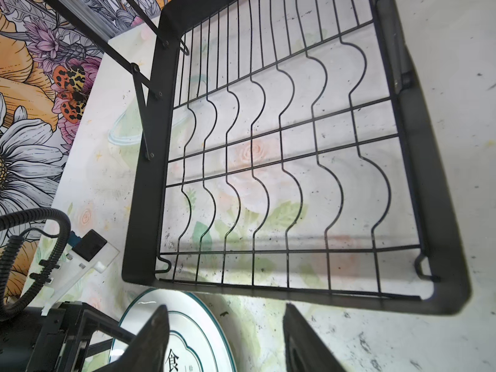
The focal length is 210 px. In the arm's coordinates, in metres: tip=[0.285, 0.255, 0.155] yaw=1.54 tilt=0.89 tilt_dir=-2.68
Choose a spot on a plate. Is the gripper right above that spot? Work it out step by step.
Plate: pixel (197, 352)
Where the gripper would land: (293, 287)
Gap right in the picture ~ -0.117 m
Gap up in the picture ~ -0.071 m
Picture right, in the arm's axes = (cos(yaw), sin(yaw)) = (cos(1.54), sin(1.54)) = (0.031, 1.000)
Picture up, in the arm's axes = (-sin(yaw), cos(yaw)) = (-1.000, 0.031)
Move = gap right * picture right + gap up * picture up = -0.117 * (0.031, 1.000) + (-0.071) * (-1.000, 0.031) = (0.067, -0.119) m
New position = tip + move = (0.285, 0.255) + (0.067, -0.119) = (0.352, 0.136) m
Length of the move = sqrt(0.067**2 + (-0.119)**2) = 0.137 m
Lined up (within 0.02 m)? 0.137 >= 0.02, so no
